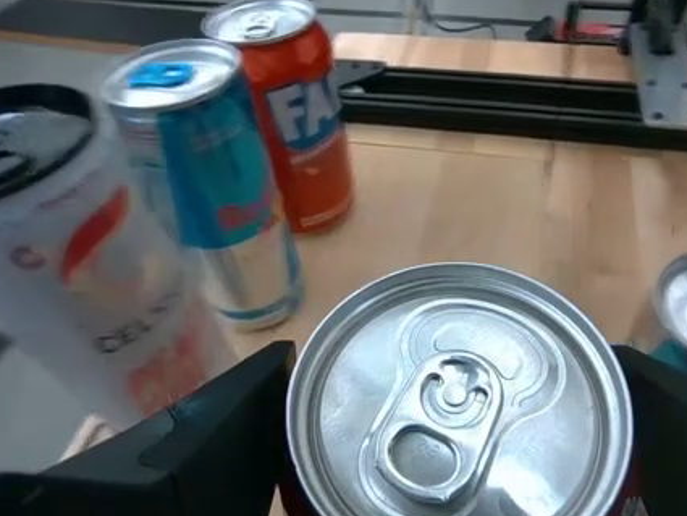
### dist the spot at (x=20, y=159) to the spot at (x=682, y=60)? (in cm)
53.8 cm

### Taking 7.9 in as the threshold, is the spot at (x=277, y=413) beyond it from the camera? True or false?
false

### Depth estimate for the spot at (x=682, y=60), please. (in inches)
18.2 in

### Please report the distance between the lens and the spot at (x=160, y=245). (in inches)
6.7 in

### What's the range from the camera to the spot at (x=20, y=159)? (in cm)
14.0 cm

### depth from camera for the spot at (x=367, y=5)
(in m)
2.794 m

